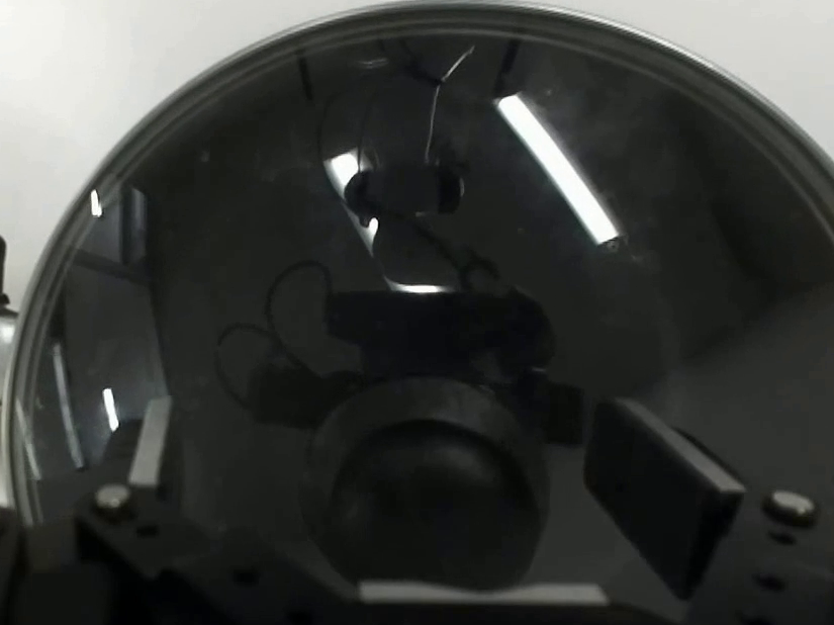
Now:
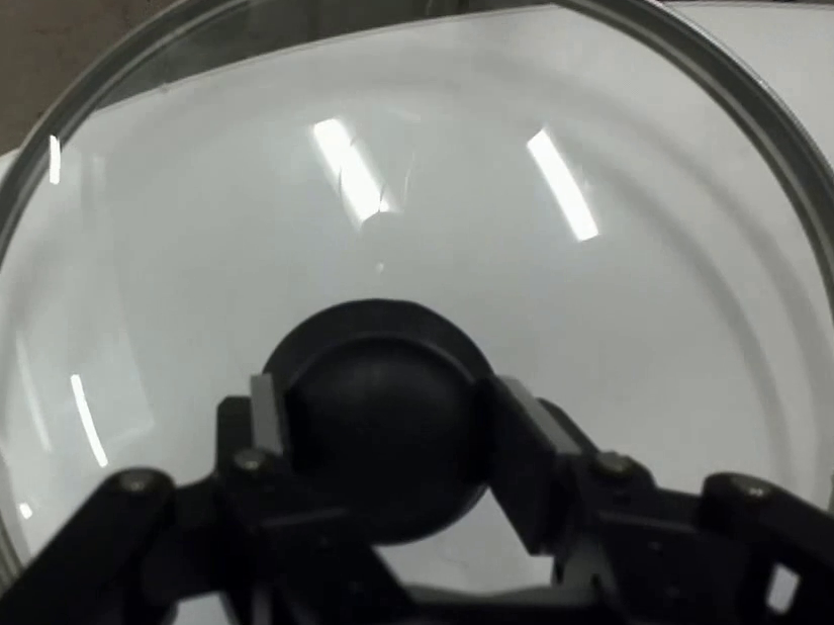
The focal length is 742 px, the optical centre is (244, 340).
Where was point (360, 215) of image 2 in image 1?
out of view
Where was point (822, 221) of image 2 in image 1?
out of view
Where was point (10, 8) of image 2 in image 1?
out of view
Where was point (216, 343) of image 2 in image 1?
out of view
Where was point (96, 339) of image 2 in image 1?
out of view
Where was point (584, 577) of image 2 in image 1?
on the gripper
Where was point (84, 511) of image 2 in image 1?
on the gripper
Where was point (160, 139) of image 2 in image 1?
out of view
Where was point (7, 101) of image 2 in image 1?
out of view
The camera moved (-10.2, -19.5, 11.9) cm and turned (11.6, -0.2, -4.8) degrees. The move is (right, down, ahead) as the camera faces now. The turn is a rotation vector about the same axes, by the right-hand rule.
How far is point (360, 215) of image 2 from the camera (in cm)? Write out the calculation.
In image 1: out of view, so can't triangulate
Depth ≈ 23.0 cm
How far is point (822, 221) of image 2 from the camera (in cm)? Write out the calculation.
In image 1: out of view, so can't triangulate
Depth ≈ 18.5 cm
